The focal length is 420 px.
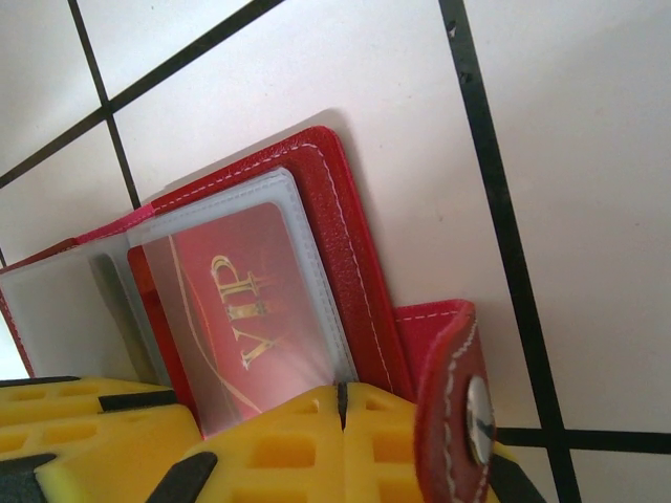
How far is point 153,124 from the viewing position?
11.3 centimetres

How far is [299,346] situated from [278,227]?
0.03 m

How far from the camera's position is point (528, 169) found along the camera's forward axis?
0.232ft

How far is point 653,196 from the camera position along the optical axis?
6.3 centimetres

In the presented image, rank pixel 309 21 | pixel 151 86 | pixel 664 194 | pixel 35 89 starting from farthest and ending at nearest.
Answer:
pixel 35 89 > pixel 151 86 > pixel 309 21 > pixel 664 194

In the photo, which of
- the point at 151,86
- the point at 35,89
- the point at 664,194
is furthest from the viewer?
the point at 35,89

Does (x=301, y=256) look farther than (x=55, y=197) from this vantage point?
No

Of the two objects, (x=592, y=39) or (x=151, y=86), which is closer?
(x=592, y=39)

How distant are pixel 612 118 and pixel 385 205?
4.1cm

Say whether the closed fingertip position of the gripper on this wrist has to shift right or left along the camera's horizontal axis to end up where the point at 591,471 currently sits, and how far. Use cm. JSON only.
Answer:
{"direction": "right", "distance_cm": 4.6}

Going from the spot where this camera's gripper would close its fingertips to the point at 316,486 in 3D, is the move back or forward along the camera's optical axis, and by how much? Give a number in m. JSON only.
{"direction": "back", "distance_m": 0.037}

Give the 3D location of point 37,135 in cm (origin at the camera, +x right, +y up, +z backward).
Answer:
(-10.4, 4.2, -14.2)

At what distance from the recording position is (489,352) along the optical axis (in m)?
0.08

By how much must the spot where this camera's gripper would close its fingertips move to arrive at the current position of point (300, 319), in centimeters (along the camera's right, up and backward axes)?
(-1.0, 2.0, -0.1)

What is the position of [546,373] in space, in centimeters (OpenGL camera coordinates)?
(3.9, -2.2, -7.6)

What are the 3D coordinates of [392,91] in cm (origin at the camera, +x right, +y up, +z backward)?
(1.1, 3.2, -7.9)

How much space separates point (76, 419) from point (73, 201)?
74 millimetres

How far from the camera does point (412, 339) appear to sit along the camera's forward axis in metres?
0.09

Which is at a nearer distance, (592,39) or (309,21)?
(592,39)

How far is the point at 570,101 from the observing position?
0.215 feet

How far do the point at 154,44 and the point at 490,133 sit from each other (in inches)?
3.48

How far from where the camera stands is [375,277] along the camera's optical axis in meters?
0.09

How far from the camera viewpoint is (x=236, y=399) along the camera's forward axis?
0.360 feet

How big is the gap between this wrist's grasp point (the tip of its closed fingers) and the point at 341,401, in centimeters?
1.4

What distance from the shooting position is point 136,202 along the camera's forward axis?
0.12m

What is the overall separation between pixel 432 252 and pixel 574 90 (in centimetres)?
3.6

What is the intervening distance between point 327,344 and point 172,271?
50 millimetres
